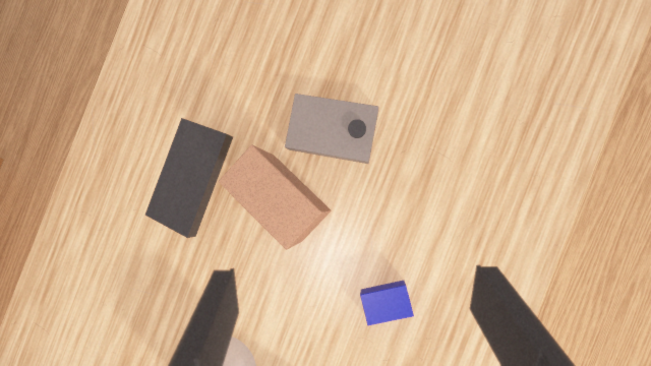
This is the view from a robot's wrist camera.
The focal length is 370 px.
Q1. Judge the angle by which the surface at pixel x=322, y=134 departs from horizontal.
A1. Approximately 0°

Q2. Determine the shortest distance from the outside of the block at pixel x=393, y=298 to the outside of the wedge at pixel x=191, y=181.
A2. Approximately 0.185 metres

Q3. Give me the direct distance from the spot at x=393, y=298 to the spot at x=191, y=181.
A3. Approximately 0.237 metres

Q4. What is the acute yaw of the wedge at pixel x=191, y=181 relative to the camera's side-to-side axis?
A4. Approximately 69°

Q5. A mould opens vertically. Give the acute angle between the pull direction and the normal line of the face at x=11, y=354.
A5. Approximately 0°

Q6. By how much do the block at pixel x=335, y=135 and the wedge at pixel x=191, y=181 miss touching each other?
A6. Approximately 0.064 metres

